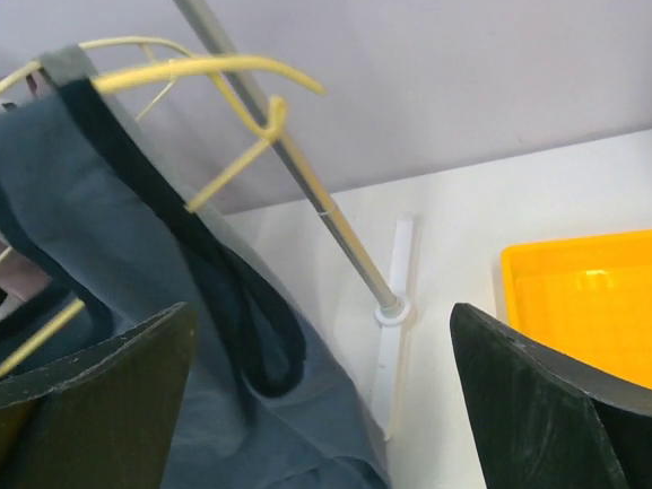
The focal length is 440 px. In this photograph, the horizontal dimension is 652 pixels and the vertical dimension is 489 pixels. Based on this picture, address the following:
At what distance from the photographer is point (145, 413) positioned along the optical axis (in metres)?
0.11

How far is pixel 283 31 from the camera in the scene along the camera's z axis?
2.156 ft

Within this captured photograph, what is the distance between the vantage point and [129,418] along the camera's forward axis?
0.10 m

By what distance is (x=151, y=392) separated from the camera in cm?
11.2

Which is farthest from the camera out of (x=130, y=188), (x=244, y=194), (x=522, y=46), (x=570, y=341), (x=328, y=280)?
(x=244, y=194)

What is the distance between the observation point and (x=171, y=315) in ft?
0.42

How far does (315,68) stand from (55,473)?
2.301 ft

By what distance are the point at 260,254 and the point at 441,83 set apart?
44.7 cm

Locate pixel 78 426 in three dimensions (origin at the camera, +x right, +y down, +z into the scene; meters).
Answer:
(-0.045, 0.033, 0.079)

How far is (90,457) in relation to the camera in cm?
8.4

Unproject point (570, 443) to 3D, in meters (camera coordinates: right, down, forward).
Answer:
(0.043, 0.035, 0.076)

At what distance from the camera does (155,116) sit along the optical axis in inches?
31.78

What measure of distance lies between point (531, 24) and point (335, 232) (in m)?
0.42

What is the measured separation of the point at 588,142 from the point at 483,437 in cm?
77.2

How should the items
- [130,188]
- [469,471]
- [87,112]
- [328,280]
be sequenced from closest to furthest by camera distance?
[87,112] < [130,188] < [469,471] < [328,280]

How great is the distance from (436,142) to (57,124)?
660mm

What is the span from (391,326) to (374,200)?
28.7 centimetres

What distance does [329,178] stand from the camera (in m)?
0.88

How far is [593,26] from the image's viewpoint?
0.60 metres

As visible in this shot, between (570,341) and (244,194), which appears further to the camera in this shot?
(244,194)

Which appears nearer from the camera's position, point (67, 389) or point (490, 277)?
point (67, 389)

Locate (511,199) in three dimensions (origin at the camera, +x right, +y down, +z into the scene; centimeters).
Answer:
(30.6, -7.5, 72.5)
